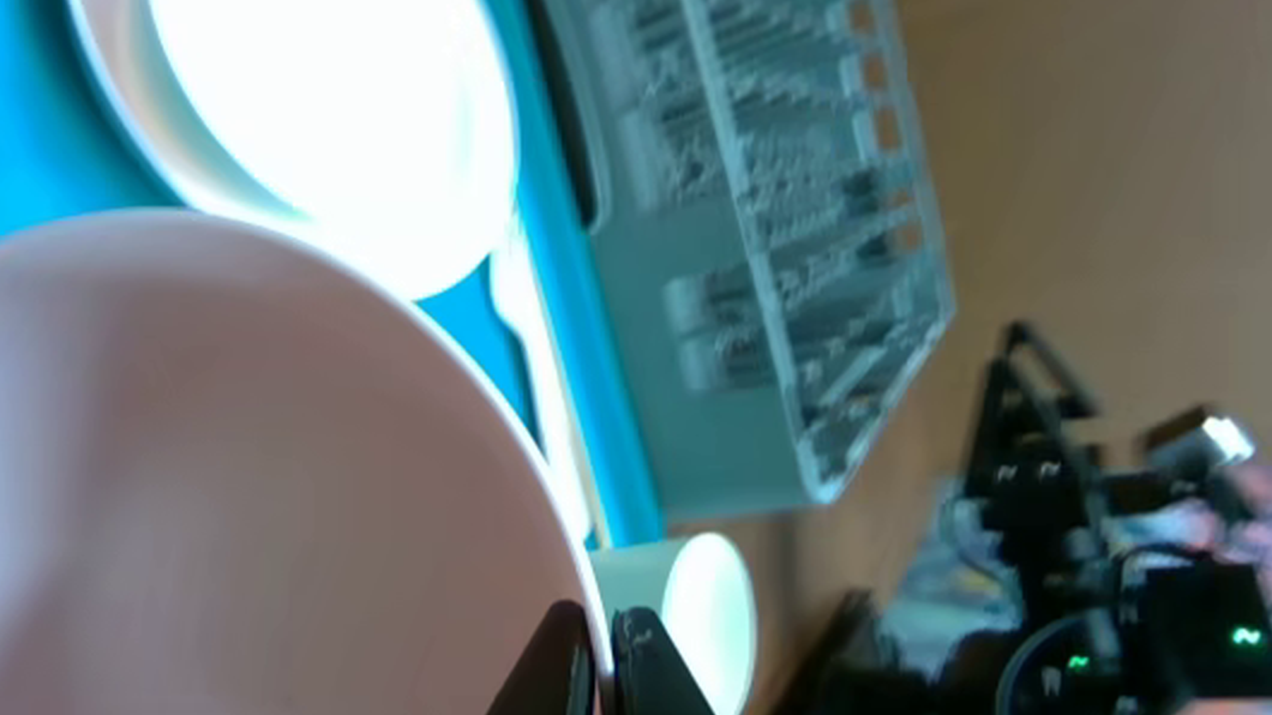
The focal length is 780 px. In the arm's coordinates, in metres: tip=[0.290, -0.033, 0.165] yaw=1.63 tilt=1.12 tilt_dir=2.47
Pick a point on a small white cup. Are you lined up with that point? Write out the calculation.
Small white cup: at (682, 577)
Where the gripper would land if it went straight down: (15, 602)
Error right in the picture ≈ 0.188 m
Error up in the picture ≈ 0.010 m
Picture right, in the arm's axes = (cos(yaw), sin(yaw)) = (cos(1.63), sin(1.63)) = (-0.059, 0.998)
Picture up, in the arm's axes = (-sin(yaw), cos(yaw)) = (-0.998, -0.059)
Move = error right × picture right + error up × picture up = 0.188 × (-0.059, 0.998) + 0.010 × (-0.998, -0.059) = (-0.021, 0.187) m
Goal = tip + move = (0.290, -0.033) + (-0.021, 0.187) = (0.269, 0.154) m
Length of the move = √((-0.021)² + 0.187²) = 0.188 m
Lined up (within 0.02 m)? 0.188 ≥ 0.02, so no
